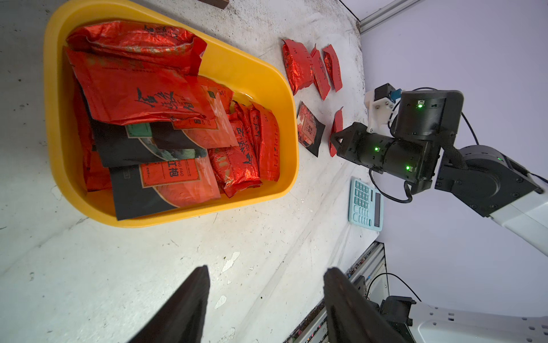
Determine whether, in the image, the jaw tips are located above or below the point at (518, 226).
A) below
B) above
A)
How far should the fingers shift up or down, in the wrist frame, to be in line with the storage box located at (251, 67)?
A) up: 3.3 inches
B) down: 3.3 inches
A)
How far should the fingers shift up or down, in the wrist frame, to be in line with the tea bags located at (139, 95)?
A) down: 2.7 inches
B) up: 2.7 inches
B)
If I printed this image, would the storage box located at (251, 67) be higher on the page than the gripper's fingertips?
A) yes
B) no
A)
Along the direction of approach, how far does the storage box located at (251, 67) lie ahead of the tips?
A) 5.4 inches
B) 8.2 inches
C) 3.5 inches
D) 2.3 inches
B)
